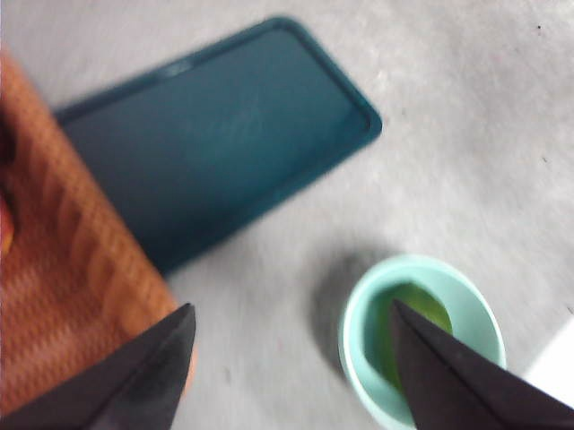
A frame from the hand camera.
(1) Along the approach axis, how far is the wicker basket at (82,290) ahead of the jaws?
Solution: About 140 millimeters
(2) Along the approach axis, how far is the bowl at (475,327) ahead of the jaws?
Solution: About 152 millimeters
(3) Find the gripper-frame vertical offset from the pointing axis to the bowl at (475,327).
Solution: Down by 115 millimeters
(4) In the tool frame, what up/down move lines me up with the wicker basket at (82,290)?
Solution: Down by 76 millimeters
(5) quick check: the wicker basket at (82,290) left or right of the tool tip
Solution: Left
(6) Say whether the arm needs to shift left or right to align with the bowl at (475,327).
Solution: Right
